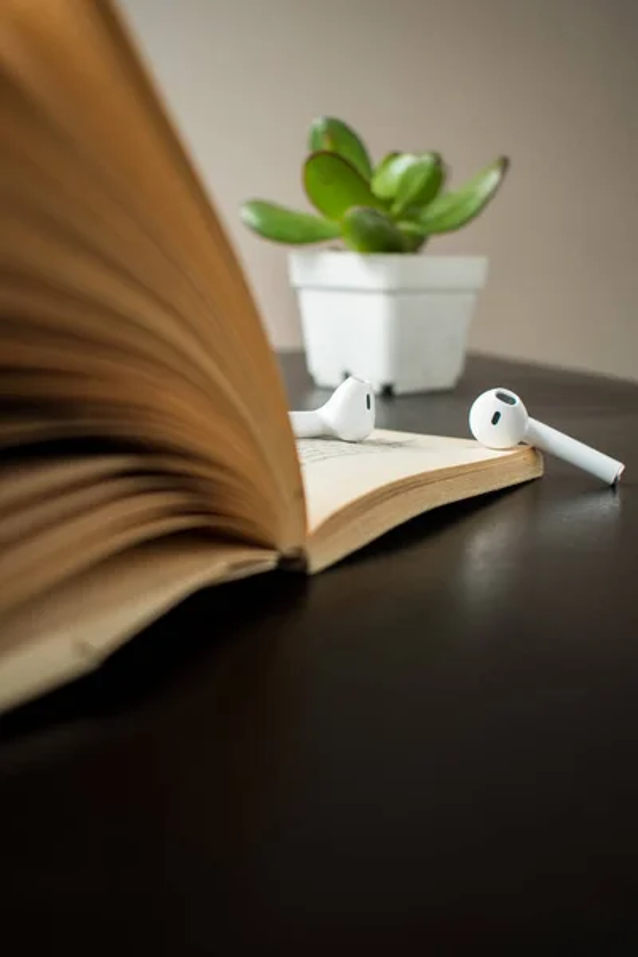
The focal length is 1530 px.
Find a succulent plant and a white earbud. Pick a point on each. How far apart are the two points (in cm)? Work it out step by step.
Succulent plant: at (372, 196), depth ≈ 55.4 cm
White earbud: at (519, 426), depth ≈ 37.7 cm
Offset in the image plane ≈ 9.4 cm
Depth offset = 55.4 - 37.7 = 17.7 cm
Distance = √(offset in the image plane² + depth offset²) = √(9.4² + 17.7²) = 20.0 cm
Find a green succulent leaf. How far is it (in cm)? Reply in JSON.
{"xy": [286, 224], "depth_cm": 57.6}
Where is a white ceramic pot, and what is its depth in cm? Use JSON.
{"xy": [386, 316], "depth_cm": 53.5}
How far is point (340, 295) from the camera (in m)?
0.551
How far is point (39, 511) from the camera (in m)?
0.278
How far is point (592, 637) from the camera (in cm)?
29.3
